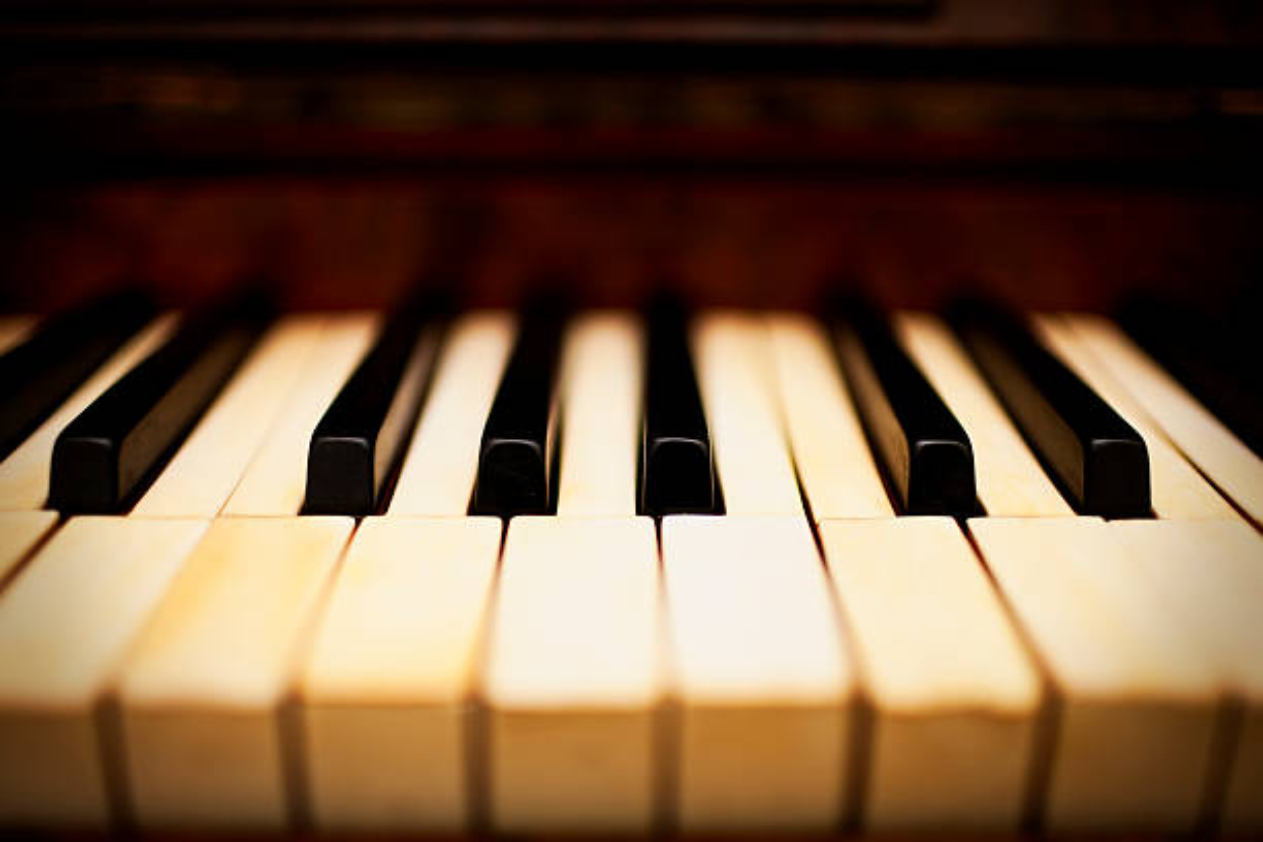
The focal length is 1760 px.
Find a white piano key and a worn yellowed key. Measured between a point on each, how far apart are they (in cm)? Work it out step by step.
White piano key: at (574, 675), depth ≈ 22.9 cm
Worn yellowed key: at (397, 675), depth ≈ 22.9 cm
Offset in the image plane ≈ 2.3 cm
Depth offset = 22.9 - 22.9 = 0.0 cm
Distance = √(offset in the image plane² + depth offset²) = √(2.3² + 0.0²) = 2.3 cm
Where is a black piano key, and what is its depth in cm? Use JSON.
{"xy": [151, 411], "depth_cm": 29.3}
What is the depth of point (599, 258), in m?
0.365
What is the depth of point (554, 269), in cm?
36.6
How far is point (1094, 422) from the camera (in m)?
0.287
